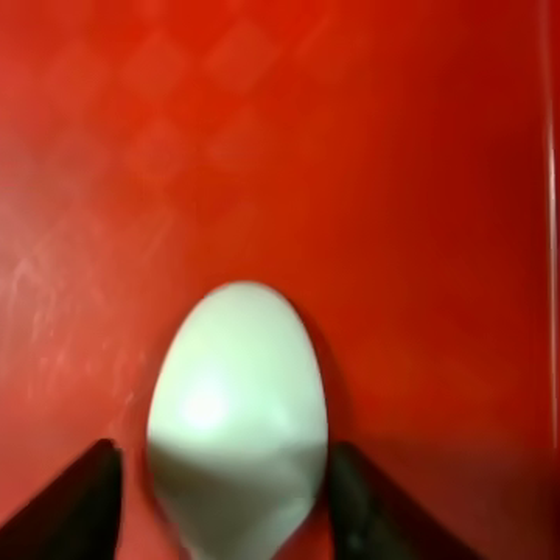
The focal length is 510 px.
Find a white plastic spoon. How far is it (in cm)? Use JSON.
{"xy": [237, 413], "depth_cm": 8.8}
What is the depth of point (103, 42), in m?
0.105
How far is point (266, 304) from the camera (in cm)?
9.5
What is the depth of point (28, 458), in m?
0.107
